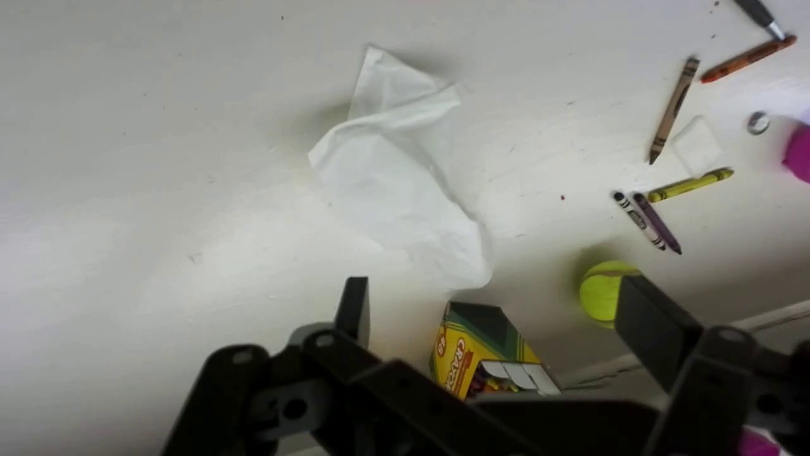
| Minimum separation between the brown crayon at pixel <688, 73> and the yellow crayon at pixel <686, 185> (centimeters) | 3.0 |
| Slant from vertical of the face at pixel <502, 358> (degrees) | 4 |
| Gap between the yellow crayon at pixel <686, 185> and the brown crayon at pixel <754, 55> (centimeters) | 8.7 |
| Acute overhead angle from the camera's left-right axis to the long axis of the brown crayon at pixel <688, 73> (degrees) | 76 |
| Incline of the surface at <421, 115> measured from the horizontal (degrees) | 8 |
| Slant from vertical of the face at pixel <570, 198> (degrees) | 90 |
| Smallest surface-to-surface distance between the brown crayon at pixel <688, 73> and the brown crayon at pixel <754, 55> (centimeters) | 1.3 |
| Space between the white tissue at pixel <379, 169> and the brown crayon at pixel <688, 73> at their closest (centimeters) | 17.3 |
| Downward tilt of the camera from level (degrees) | 64 |
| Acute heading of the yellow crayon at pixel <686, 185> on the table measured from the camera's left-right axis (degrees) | 15 |
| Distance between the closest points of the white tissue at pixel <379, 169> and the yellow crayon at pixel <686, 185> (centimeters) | 17.3 |
